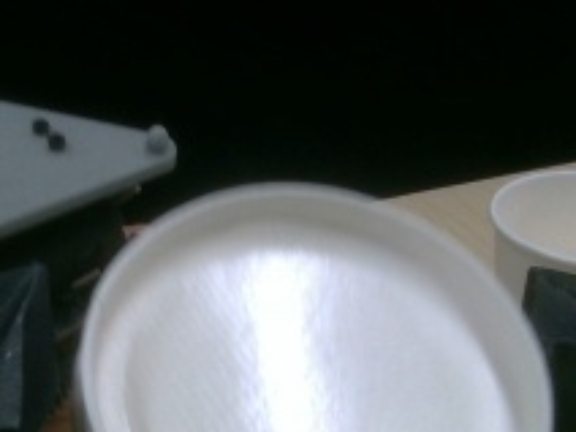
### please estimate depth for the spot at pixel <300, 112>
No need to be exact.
757 millimetres

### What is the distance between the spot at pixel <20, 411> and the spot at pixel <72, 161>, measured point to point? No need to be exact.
78 millimetres

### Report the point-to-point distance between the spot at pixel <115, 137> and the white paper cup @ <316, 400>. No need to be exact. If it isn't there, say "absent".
89 millimetres

